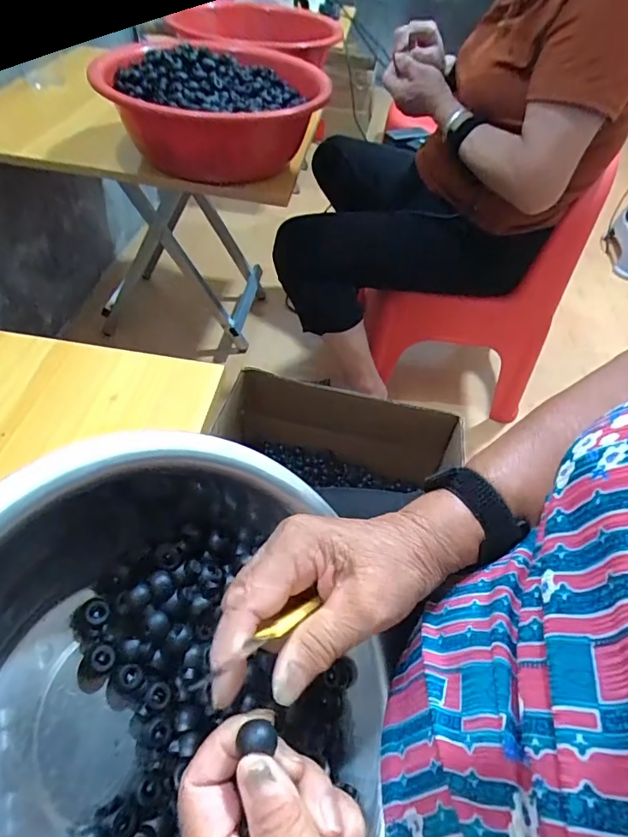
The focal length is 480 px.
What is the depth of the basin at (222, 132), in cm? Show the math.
Edges: (87, 75), (332, 90)
Physical size ~ 37.2 cm
Size in pixels = sqrt((332 - 87)**2 + (90 - 75)**2) = 245 px
Depth = focal length * physical size / size in pixels = 480 * 37.2 / 245 = 72.9 cm
